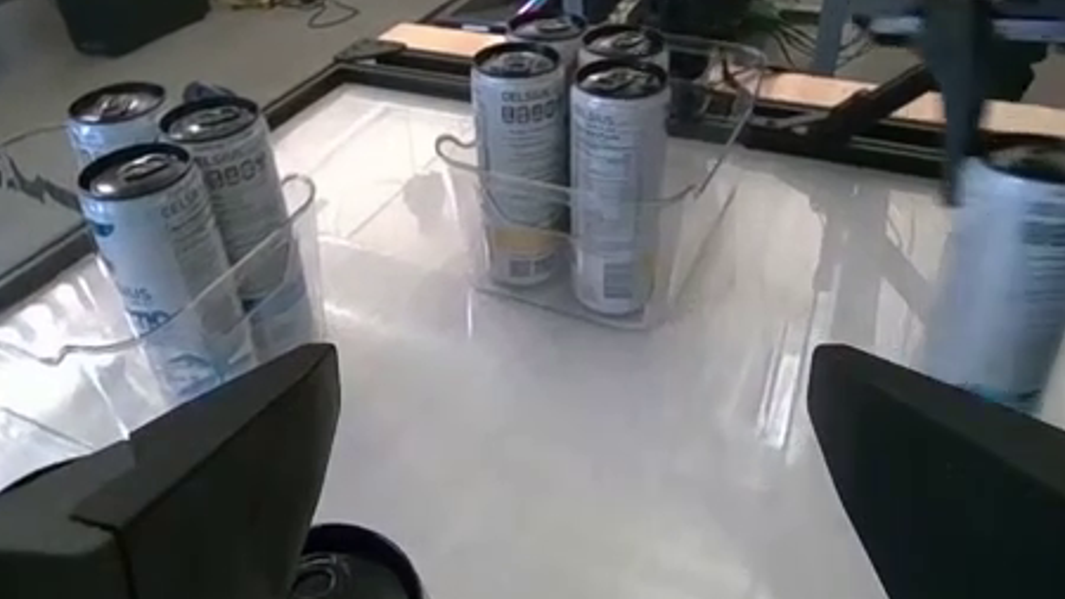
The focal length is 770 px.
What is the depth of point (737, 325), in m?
0.504
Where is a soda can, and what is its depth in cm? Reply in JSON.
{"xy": [519, 98], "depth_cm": 46.0}
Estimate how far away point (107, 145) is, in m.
0.420
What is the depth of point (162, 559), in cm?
6.3
